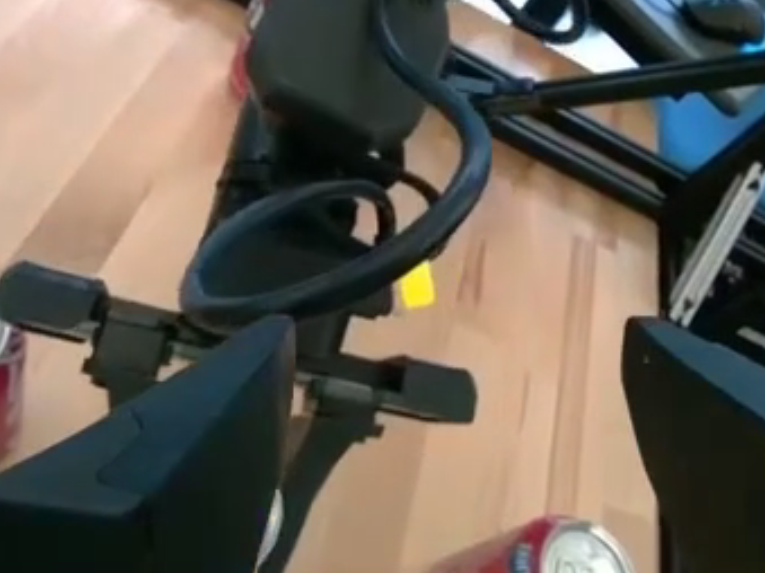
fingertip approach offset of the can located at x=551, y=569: 16.3 centimetres
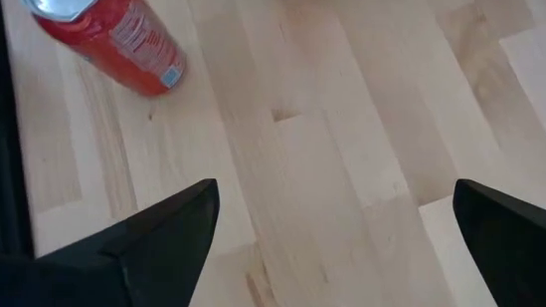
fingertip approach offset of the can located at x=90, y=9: 12.2 centimetres
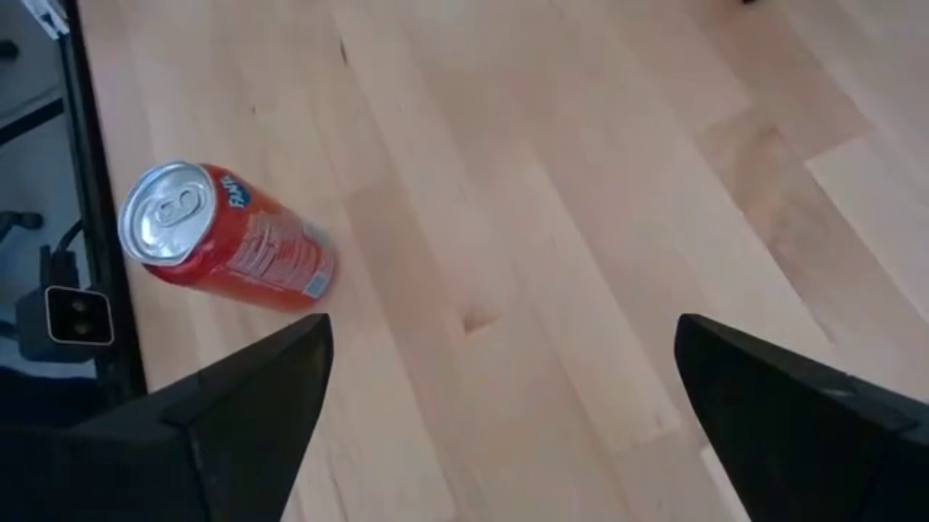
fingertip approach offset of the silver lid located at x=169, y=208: 12.8 centimetres
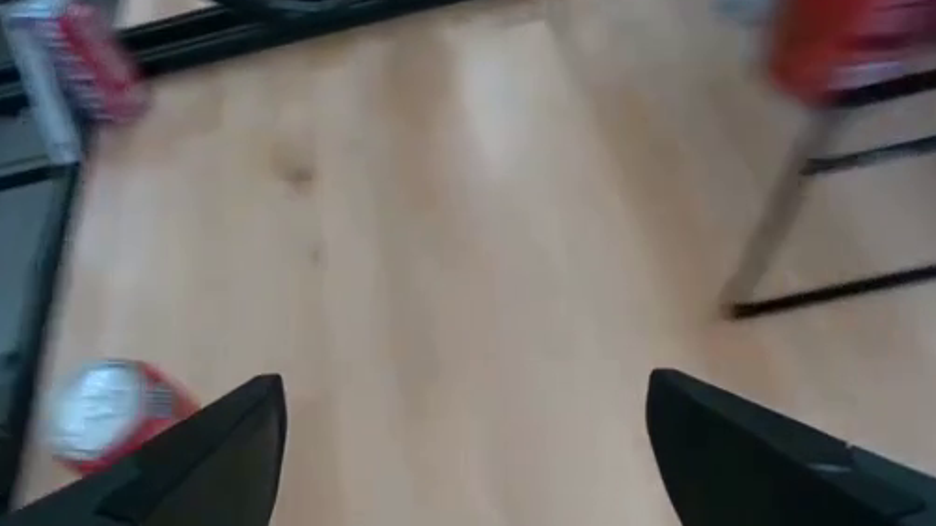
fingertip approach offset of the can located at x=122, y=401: 17.5 centimetres
